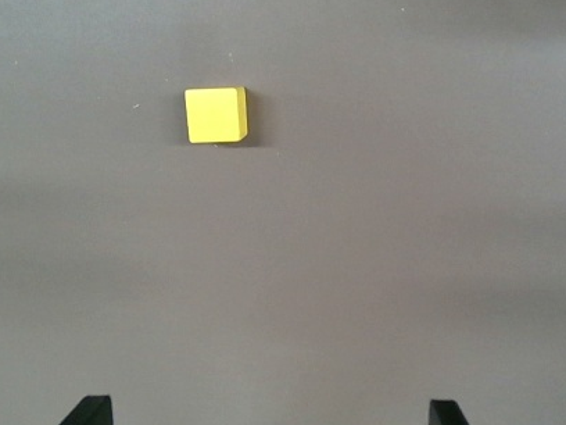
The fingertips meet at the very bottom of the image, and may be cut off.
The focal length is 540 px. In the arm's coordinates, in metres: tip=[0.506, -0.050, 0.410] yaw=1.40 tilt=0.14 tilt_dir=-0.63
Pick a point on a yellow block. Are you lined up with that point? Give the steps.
Yellow block: at (217, 110)
Where the gripper would land: (321, 179)
Gap right in the picture ≈ -0.096 m
Gap up in the picture ≈ 0.074 m
Picture right, in the arm's axes = (cos(yaw), sin(yaw)) = (cos(1.40), sin(1.40)) = (0.170, 0.985)
Picture up, in the arm's axes = (-sin(yaw), cos(yaw)) = (-0.985, 0.170)
Move = gap right * picture right + gap up * picture up = -0.096 * (0.170, 0.985) + 0.074 * (-0.985, 0.170) = (-0.089, -0.082) m
New position = tip + move = (0.506, -0.050) + (-0.089, -0.082) = (0.417, -0.132) m
Distance to move = sqrt((-0.089)^2 + (-0.082)^2) = 0.121 m
Lined up (within 0.02 m)? 0.121 >= 0.02, so no
